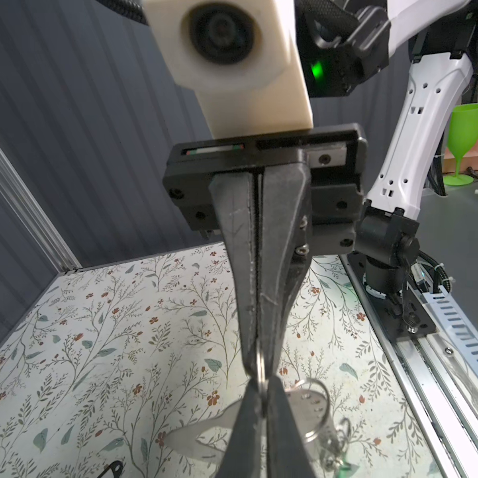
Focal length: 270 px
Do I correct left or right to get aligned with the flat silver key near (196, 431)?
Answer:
It's left for the flat silver key near (196, 431).
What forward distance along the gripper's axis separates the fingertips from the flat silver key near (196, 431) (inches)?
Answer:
Estimated 5.7 inches.
